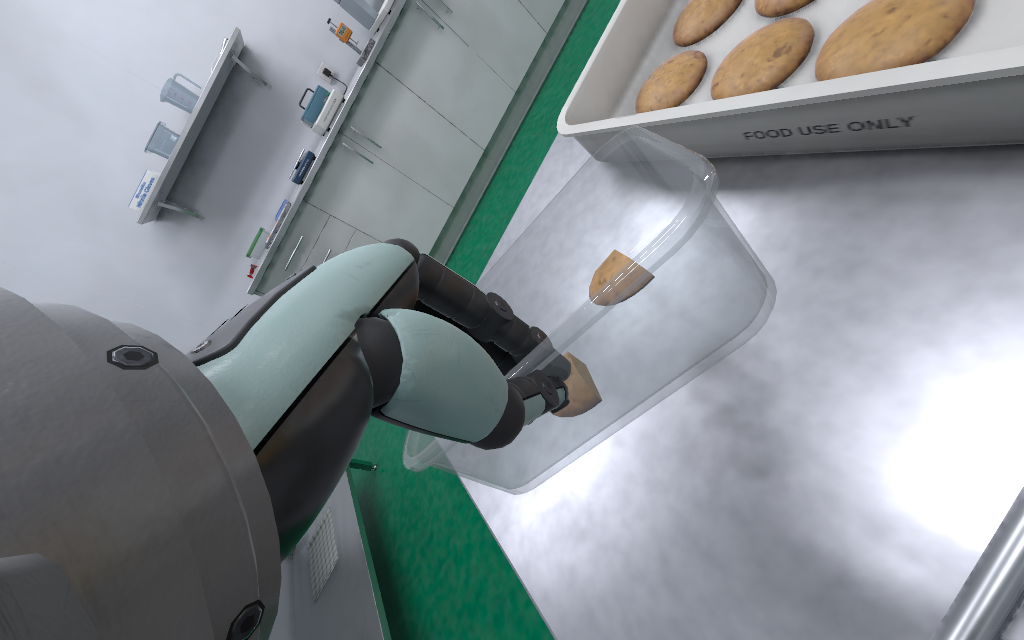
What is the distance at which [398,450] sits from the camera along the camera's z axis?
2.074m

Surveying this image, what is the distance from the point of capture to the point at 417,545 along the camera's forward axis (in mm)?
1643

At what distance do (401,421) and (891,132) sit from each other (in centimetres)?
26.2

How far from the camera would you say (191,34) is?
2045 millimetres

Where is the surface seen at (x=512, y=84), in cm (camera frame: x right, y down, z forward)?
(0.3, -142.8, 236.4)

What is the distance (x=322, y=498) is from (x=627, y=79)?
448mm

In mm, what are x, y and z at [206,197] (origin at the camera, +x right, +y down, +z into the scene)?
(-1781, -714, 2272)

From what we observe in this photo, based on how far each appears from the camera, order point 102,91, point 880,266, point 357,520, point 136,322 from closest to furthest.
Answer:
1. point 880,266
2. point 357,520
3. point 102,91
4. point 136,322

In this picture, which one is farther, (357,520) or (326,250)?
(326,250)

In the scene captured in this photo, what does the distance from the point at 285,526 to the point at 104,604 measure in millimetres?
28

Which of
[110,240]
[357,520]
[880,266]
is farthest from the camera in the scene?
[110,240]

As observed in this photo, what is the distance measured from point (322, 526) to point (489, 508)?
6.678 ft

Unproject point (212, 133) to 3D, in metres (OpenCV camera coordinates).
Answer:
(-1.692, -1.053, 2.201)

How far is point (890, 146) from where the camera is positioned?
0.199 meters

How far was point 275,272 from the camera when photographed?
80.76 inches

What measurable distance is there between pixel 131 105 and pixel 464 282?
2.928 m

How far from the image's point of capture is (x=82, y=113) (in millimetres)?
1942

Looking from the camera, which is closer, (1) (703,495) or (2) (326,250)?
(1) (703,495)

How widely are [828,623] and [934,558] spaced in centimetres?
4.6

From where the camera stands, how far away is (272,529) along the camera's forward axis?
46mm

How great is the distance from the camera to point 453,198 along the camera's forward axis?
2.397 metres

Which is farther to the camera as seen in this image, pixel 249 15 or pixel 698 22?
pixel 249 15

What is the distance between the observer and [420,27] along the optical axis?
2.039 meters
